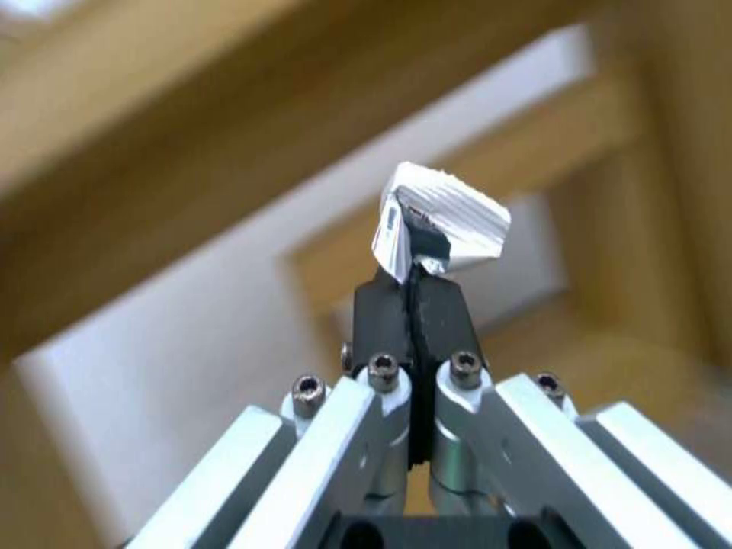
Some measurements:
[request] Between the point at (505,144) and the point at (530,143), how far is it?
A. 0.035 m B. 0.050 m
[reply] A
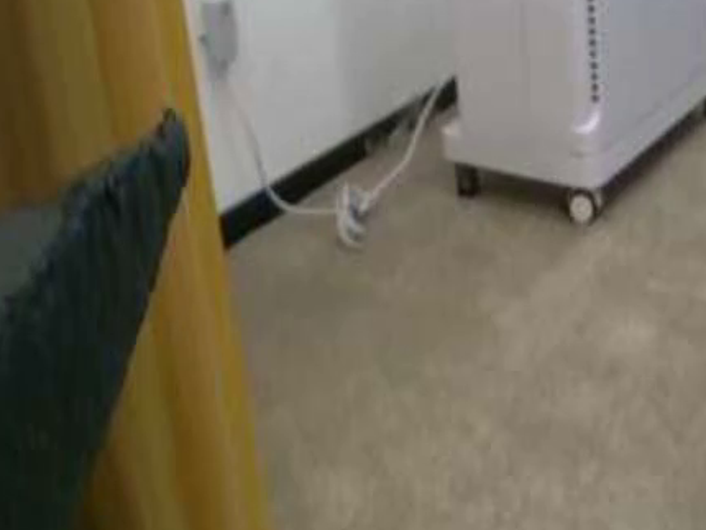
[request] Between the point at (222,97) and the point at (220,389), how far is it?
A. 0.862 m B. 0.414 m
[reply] A
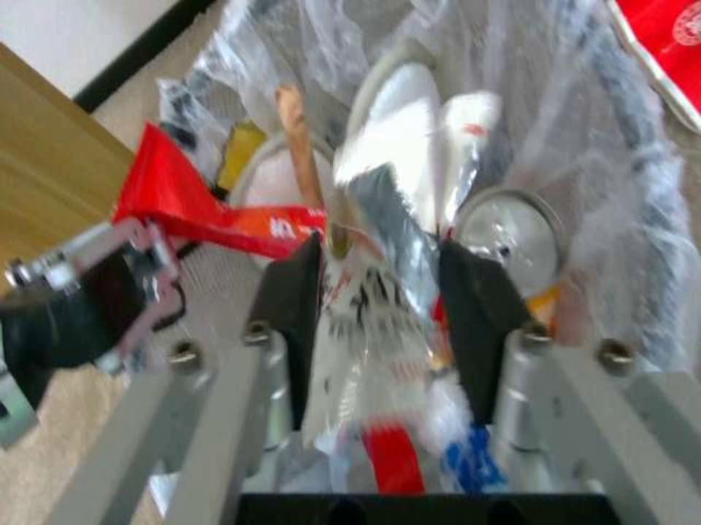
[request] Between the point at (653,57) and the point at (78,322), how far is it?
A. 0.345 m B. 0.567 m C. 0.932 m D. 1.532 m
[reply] B
